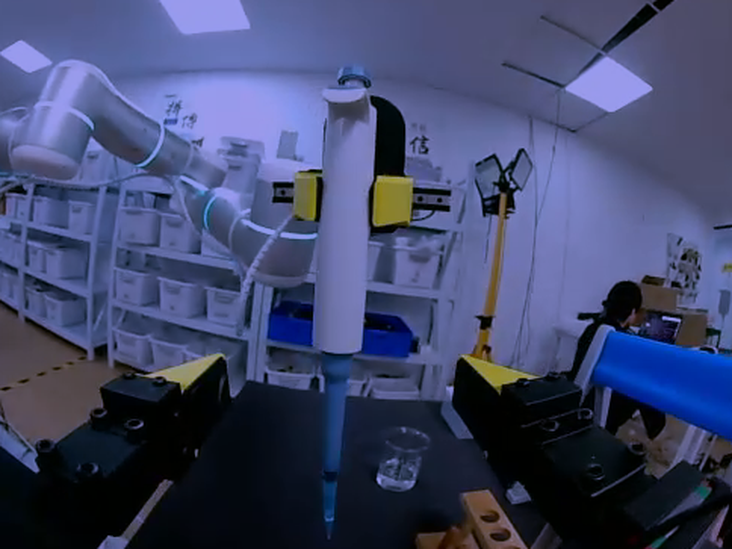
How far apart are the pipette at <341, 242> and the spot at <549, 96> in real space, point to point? 2.9 m
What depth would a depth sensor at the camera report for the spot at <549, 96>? 2.1 m
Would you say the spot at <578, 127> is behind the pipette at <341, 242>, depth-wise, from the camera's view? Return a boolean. True
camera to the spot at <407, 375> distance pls 2.3 m
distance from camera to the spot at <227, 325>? 1.9 m
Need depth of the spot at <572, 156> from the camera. 2.5 m
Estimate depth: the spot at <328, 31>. 1.7 m
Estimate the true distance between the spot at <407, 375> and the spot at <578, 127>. 2.8 m
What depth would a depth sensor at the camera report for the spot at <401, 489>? 0.4 m
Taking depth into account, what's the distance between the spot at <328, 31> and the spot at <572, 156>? 2.5 m
